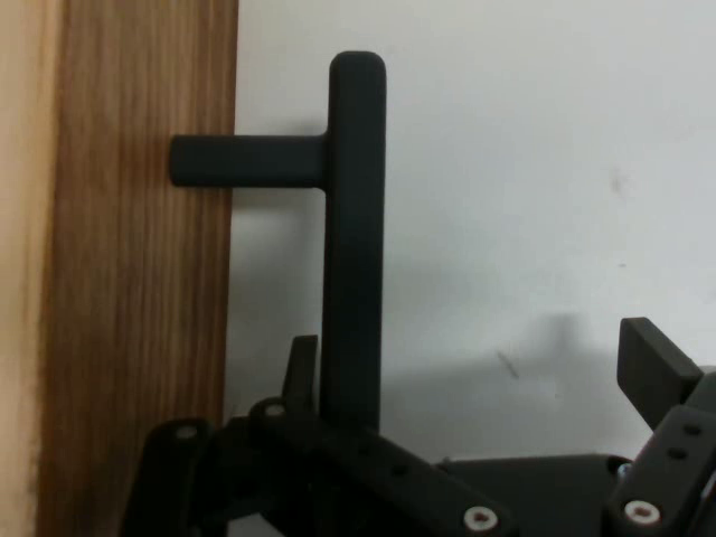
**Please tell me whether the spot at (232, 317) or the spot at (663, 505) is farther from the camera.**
Comparing the spot at (232, 317) with the spot at (663, 505), the object at greater depth is the spot at (232, 317).

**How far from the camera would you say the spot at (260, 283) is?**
The depth of the spot at (260, 283) is 22.9 cm.

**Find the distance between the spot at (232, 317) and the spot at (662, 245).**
The distance of the spot at (232, 317) from the spot at (662, 245) is about 14.2 cm.

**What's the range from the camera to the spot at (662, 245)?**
Measured from the camera, the spot at (662, 245) is 21.6 cm away.

